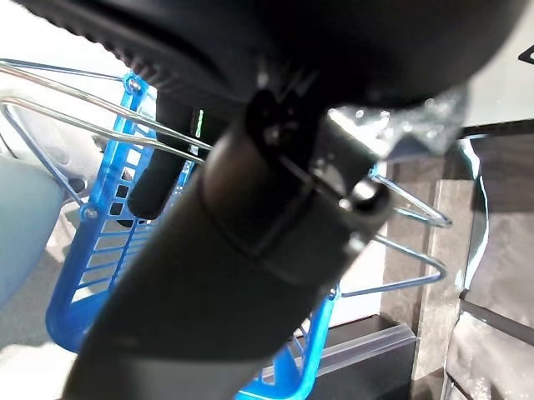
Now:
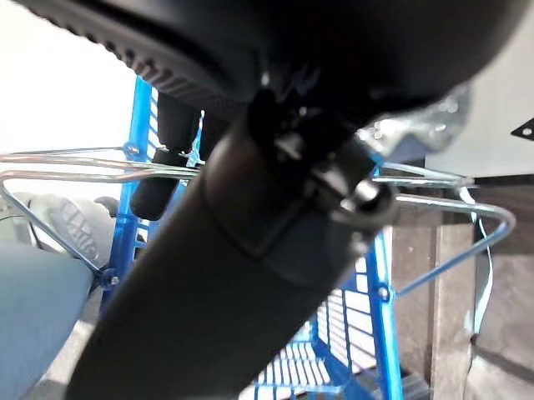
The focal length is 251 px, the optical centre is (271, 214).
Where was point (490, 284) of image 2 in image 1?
[485, 242]
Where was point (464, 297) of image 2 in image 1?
[457, 253]
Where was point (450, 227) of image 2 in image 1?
[449, 182]
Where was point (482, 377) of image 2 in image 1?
[468, 331]
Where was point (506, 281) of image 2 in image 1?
[501, 239]
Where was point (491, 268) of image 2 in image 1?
[487, 226]
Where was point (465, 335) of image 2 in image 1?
[455, 290]
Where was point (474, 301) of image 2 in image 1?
[467, 258]
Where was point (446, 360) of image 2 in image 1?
[435, 312]
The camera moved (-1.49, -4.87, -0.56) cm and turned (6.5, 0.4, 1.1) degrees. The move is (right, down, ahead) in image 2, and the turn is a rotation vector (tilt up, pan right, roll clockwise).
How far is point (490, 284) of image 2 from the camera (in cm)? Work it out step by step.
Same point in image 1: (485, 242)
Lens distortion: small
With the camera's turn undone = (485, 242) rotated by (-6.5, -0.4, -1.1) degrees = (487, 267)
Disparity in y = 267 - 284 = -17 px
Pixels from centre = 267 - 214 = 53 px
Depth = (focal length * move down - pixels from centre * move ahead) / disparity = (251 * (-4.87) - 53 * (-0.56)) / (-17) = (-1222.37 - (-29.68)) / (-17) = -1192.69 / (-17) = 70.2 cm
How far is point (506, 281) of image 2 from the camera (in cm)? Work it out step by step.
Same point in image 1: (501, 239)
Lens distortion: small
With the camera's turn undone = (501, 239) rotated by (-6.5, -0.4, -1.1) degrees = (502, 263)
Disparity in y = 263 - 281 = -18 px
Pixels from centre = 263 - 214 = 49 px
Depth = (focal length * move down - pixels from centre * move ahead) / disparity = (251 * (-4.87) - 49 * (-0.56)) / (-18) = (-1222.37 - (-27.44)) / (-18) = -1194.93 / (-18) = 66.4 cm
